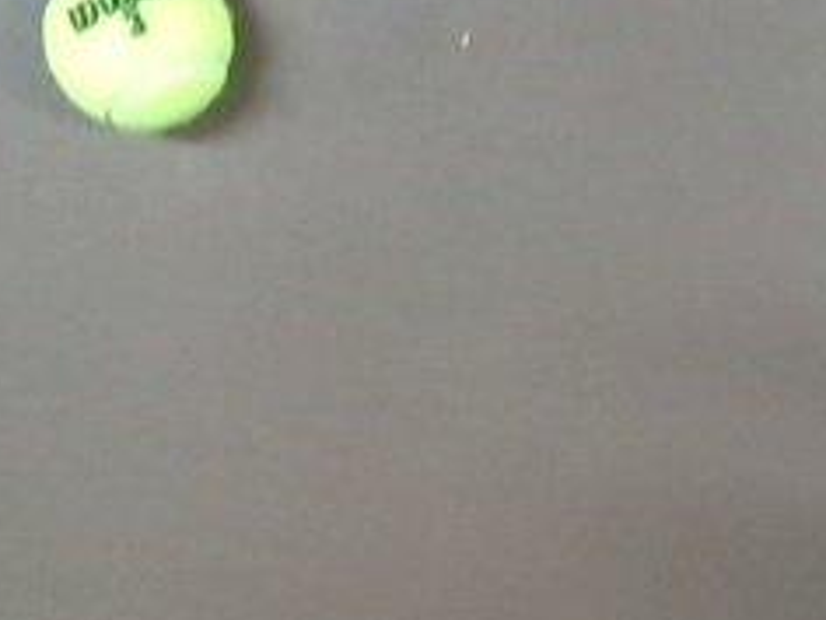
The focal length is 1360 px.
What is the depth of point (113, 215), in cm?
55.2
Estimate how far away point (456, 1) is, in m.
0.542
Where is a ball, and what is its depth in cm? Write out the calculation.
Pixel: (134, 15)
Edge pixels: (43, 38), (232, 38)
Apparent size = 232 - 43 = 189 px
Actual size: about 6.7 cm
Distance = focal length * actual size / apparent size = 1360 * 6.7 / 189 = 48.2 cm
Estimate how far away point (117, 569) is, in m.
0.570
